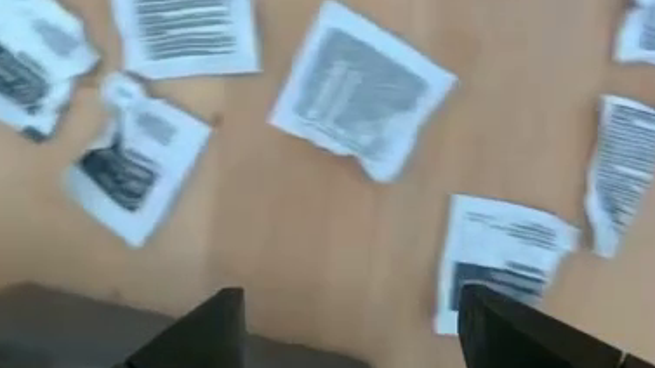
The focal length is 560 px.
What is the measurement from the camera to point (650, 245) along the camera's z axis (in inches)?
8.68

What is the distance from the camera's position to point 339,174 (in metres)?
0.218

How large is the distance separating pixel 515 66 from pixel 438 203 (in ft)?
0.188

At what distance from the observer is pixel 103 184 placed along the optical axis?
0.719ft

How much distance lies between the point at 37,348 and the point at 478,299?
160 mm

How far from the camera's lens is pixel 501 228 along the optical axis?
220 millimetres

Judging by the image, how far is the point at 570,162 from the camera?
216mm

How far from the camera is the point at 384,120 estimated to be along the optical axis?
21.2 cm

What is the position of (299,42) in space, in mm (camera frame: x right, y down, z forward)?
(-11, -52, 211)

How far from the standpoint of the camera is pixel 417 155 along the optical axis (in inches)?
8.53

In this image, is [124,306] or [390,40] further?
[124,306]

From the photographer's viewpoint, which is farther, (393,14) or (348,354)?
(348,354)

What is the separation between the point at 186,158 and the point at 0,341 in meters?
0.092

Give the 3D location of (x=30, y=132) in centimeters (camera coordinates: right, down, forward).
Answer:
(-11.7, -2.0, 21.5)

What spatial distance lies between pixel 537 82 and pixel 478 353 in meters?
0.142

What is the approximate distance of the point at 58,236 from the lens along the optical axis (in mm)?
224

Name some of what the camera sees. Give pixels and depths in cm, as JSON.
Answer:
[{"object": "small white square paper packets", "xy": [185, 4], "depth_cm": 20.6}]
